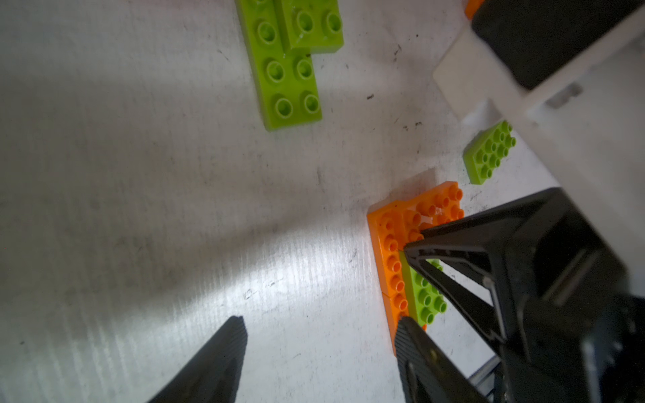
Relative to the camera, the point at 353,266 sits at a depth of 0.16 metres.
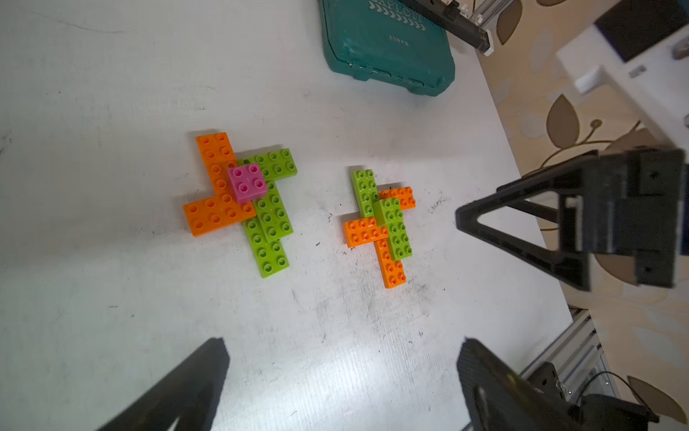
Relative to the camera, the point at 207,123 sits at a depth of 0.28 metres.
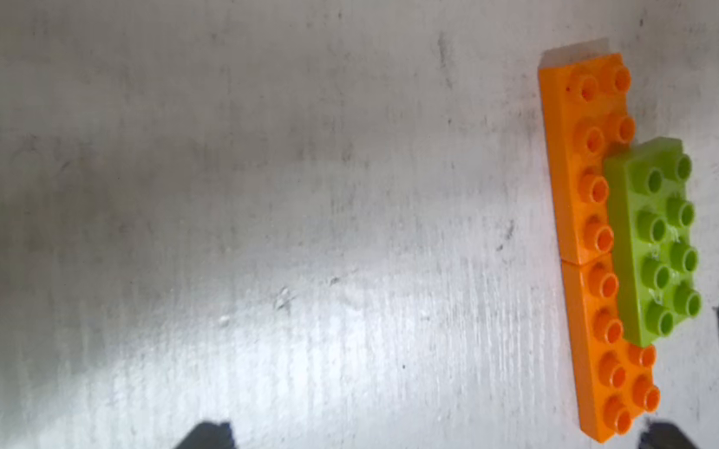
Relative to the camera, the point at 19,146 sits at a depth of 0.13 metres.
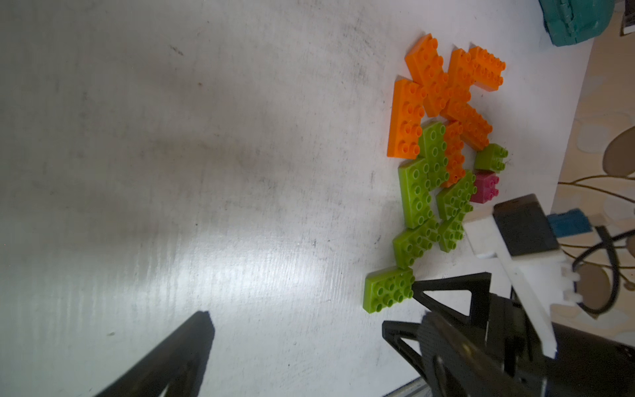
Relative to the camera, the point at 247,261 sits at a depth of 0.16 metres.
